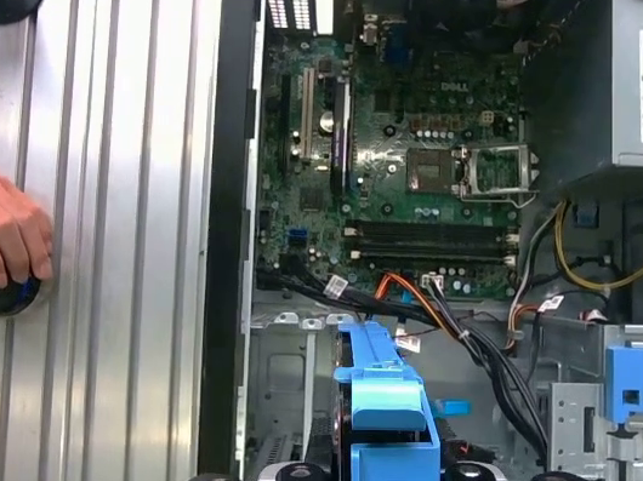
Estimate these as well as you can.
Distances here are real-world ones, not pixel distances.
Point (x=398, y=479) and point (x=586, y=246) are 41.6 centimetres apart.
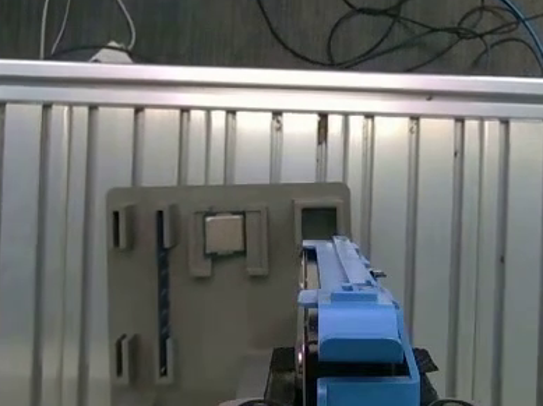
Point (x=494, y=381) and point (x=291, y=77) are 32.1 centimetres apart.
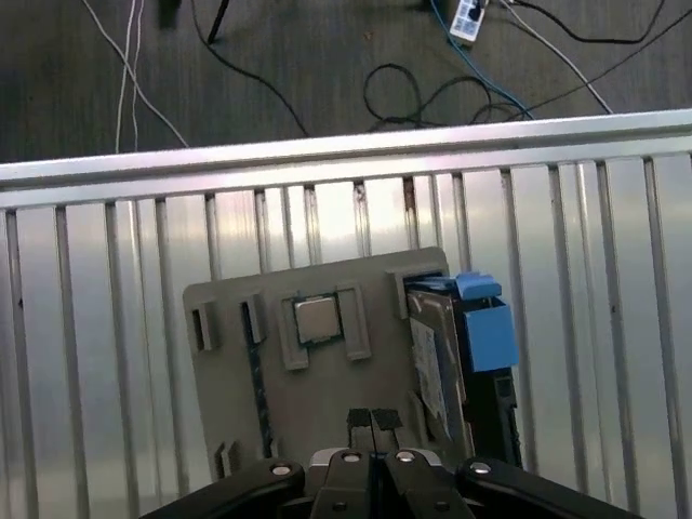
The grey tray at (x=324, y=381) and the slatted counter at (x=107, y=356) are 17.4 centimetres apart.
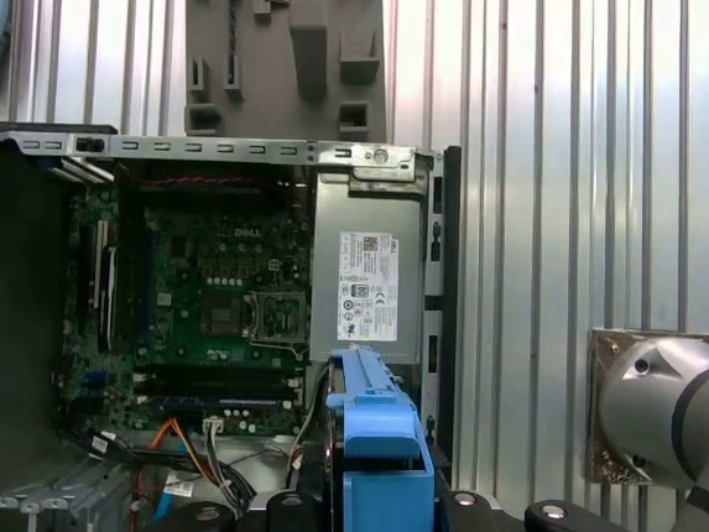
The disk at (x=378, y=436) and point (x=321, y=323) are 23.4 centimetres apart.
